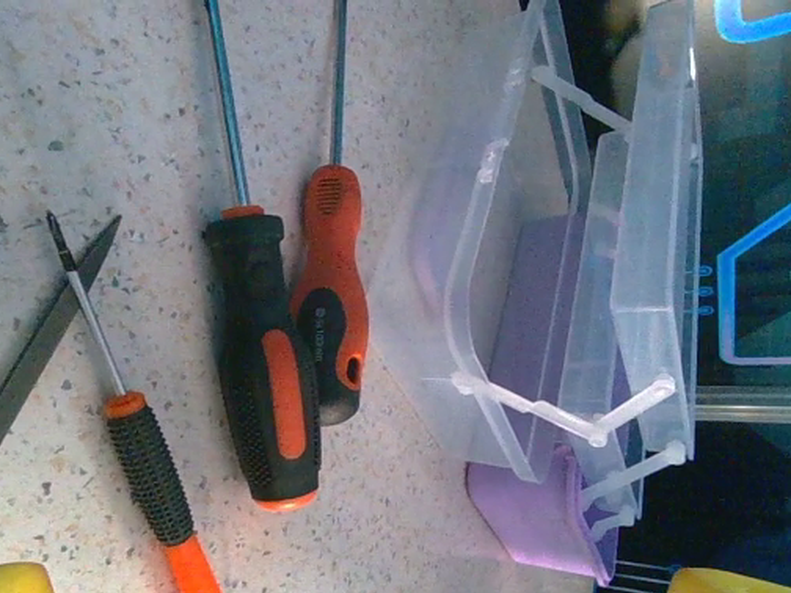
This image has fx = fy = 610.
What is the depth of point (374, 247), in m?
0.297
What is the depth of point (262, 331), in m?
0.191
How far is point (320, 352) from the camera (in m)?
0.218
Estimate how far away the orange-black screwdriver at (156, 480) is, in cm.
16.9
